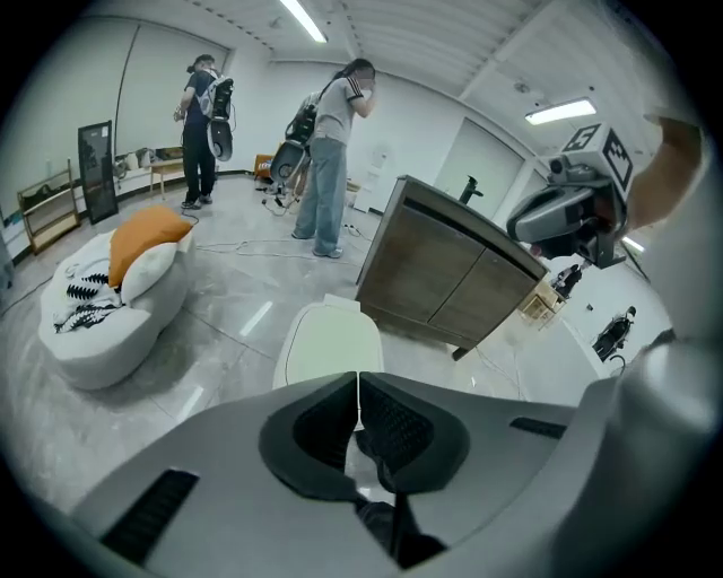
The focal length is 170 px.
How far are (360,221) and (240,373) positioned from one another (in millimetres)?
2458

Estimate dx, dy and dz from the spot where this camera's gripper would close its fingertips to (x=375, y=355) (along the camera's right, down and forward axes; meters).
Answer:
(0.030, 0.093, 0.252)

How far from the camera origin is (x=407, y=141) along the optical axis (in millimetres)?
2439

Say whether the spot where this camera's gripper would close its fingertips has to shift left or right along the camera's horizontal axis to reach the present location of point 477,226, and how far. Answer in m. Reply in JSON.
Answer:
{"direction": "right", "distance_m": 0.419}

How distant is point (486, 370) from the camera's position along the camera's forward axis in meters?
0.979

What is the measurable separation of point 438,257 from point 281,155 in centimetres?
182.3

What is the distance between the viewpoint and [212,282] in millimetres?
792

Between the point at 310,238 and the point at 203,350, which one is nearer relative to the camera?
the point at 203,350

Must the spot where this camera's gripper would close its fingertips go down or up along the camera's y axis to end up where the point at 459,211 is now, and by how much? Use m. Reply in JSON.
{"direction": "up", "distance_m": 0.320}

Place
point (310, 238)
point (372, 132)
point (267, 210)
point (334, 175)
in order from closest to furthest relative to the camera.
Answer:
1. point (334, 175)
2. point (310, 238)
3. point (267, 210)
4. point (372, 132)

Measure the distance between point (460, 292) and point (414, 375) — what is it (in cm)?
47.9

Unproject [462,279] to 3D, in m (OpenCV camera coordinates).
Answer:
(0.437, -0.042, 0.649)

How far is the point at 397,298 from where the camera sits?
0.760 meters

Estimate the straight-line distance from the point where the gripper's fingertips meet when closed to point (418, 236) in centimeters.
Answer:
57.1

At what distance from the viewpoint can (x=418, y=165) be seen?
8.734 feet

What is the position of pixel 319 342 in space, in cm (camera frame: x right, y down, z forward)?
(-8.1, 11.0, 33.8)

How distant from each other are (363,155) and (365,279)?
10.305 feet

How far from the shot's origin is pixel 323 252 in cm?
136.1

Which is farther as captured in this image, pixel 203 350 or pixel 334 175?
pixel 334 175

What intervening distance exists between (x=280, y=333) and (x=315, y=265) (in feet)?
2.095

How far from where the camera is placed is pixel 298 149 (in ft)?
4.432

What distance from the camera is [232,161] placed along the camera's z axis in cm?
255.9

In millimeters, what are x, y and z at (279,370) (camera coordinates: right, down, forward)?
(-142, 147, 274)

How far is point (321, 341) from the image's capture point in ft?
1.121

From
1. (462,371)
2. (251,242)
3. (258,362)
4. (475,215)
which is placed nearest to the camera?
(475,215)

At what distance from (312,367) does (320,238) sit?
1.167 meters

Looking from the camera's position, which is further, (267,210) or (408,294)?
(267,210)
